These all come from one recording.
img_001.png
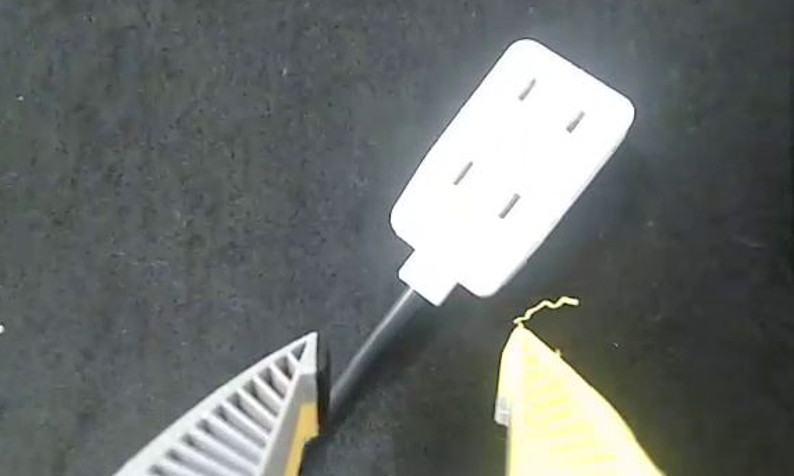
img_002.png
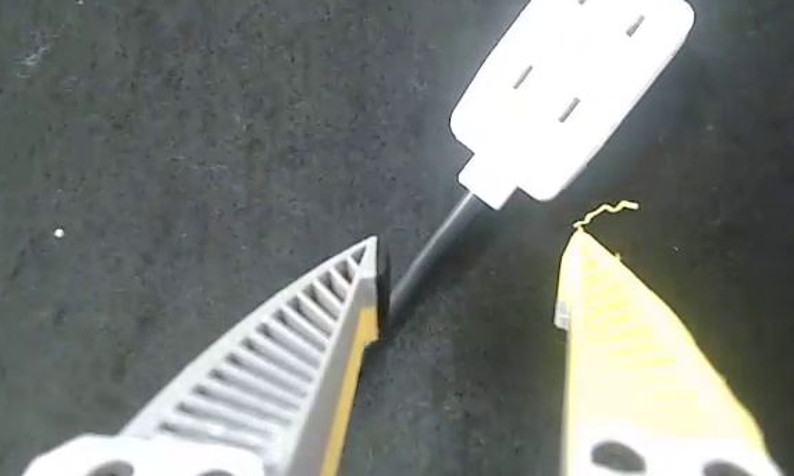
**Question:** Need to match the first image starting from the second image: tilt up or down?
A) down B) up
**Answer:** B

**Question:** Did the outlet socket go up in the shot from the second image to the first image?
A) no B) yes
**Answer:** A

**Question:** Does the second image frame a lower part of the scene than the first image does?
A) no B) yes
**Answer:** B

